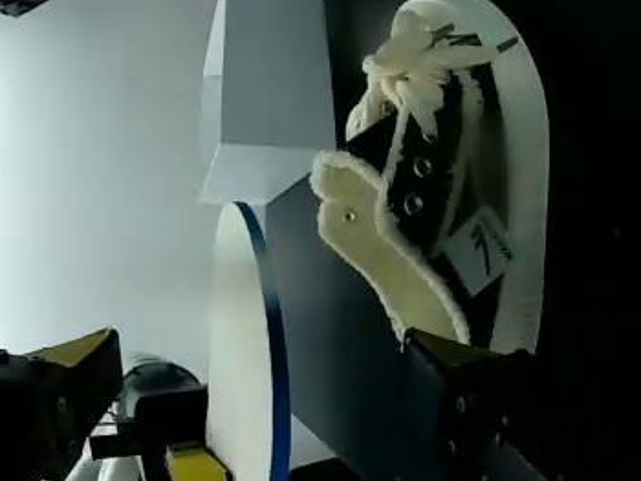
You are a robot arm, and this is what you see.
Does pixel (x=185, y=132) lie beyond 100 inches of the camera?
no
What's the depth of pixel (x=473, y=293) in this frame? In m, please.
Somewhere near 0.177 metres.
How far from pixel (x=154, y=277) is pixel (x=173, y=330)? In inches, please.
Looks like 9.6 inches.
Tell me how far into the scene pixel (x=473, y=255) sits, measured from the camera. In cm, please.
17.6 centimetres or so.
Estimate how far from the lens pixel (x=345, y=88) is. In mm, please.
The camera is 430 millimetres from pixel (x=345, y=88).
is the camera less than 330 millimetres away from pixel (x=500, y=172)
yes
